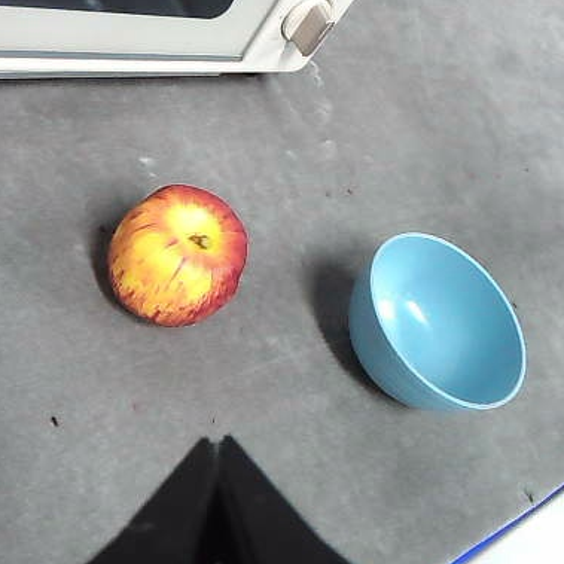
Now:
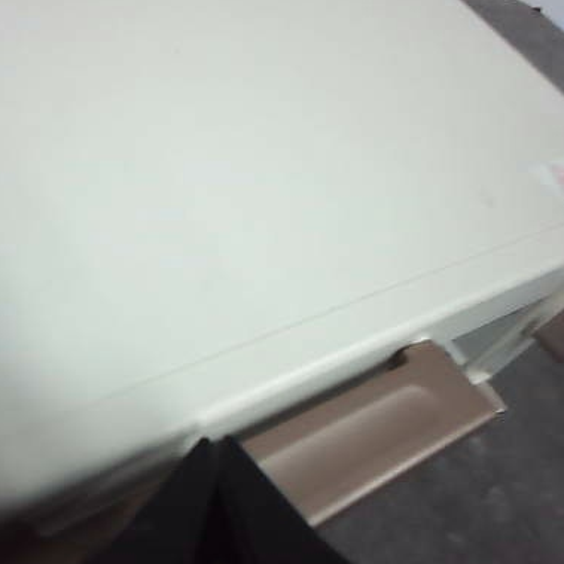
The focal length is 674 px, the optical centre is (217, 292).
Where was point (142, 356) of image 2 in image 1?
out of view
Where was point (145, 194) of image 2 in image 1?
out of view
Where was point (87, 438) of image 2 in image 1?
out of view
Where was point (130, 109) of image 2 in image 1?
out of view
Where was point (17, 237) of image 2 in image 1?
out of view
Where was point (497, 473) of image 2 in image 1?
[335, 134]
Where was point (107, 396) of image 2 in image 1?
out of view
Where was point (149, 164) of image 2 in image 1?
out of view
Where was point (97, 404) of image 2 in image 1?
out of view
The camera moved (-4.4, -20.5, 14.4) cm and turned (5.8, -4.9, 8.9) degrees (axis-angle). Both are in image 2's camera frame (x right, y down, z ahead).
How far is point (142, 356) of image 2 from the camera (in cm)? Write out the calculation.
Match in image 1: out of view, so can't triangulate
Depth by eye ≈ 15.1 cm
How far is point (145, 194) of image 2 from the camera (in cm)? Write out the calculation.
Match in image 1: out of view, so can't triangulate
Depth by eye ≈ 18.4 cm
